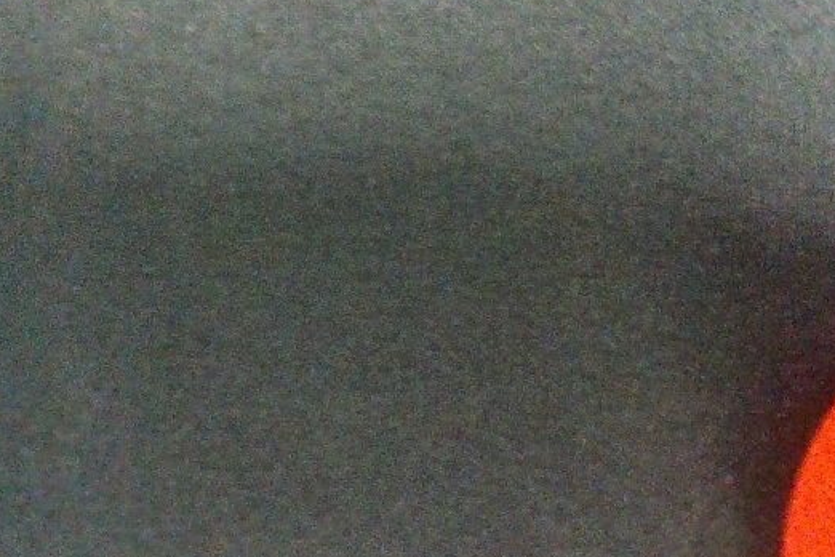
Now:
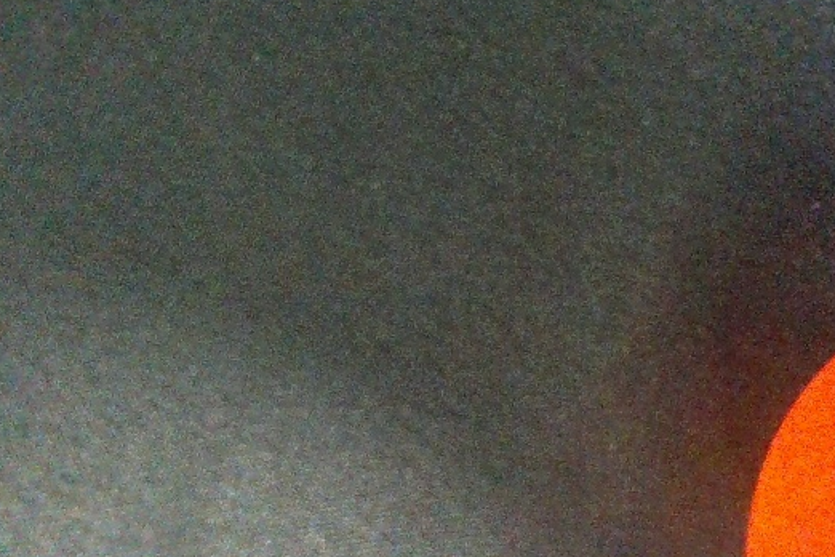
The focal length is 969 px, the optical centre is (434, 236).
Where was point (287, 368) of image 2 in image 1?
out of view
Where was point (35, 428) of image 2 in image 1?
out of view
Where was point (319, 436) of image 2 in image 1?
out of view
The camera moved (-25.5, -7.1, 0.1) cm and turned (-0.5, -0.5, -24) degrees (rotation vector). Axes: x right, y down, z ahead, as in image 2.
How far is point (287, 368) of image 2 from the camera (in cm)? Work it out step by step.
In image 1: out of view, so can't triangulate
Depth ≈ 11.6 cm
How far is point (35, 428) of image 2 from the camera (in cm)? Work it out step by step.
In image 1: out of view, so can't triangulate
Depth ≈ 11.7 cm
